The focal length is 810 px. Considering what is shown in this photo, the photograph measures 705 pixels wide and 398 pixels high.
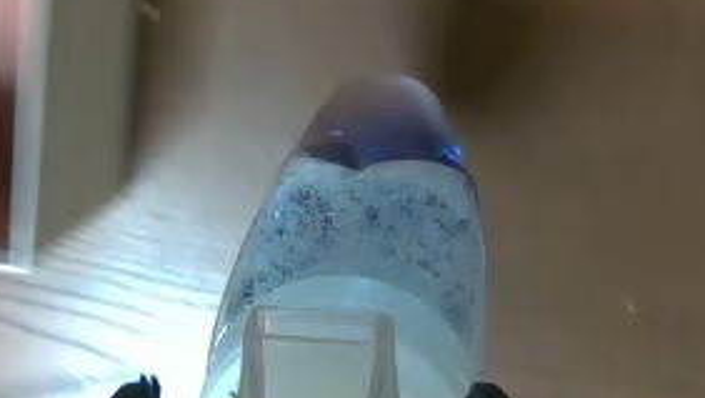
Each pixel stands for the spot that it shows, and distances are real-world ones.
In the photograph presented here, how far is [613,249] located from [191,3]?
0.20m

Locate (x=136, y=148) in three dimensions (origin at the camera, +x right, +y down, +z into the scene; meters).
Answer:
(-0.091, -0.021, 0.336)

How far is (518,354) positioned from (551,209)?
63 millimetres

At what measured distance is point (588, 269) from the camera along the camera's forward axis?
0.33m

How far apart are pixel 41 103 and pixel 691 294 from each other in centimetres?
25.6

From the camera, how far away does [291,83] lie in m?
0.33

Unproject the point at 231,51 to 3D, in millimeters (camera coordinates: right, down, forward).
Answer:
(-49, -60, 323)

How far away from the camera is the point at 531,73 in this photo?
31.7cm

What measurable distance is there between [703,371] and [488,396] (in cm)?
28.5

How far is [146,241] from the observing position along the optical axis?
0.34 metres

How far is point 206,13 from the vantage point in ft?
1.05

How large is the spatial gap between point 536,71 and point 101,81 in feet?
0.54

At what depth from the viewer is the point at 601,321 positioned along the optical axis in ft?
1.11

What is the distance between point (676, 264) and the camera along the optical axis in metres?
0.33

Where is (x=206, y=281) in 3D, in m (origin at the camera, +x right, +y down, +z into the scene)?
(-0.063, 0.035, 0.348)

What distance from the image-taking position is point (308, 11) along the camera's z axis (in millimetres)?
318

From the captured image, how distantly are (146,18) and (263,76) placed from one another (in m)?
0.05

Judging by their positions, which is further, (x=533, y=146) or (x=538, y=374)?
(x=538, y=374)

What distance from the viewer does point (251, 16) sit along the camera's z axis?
0.32 meters
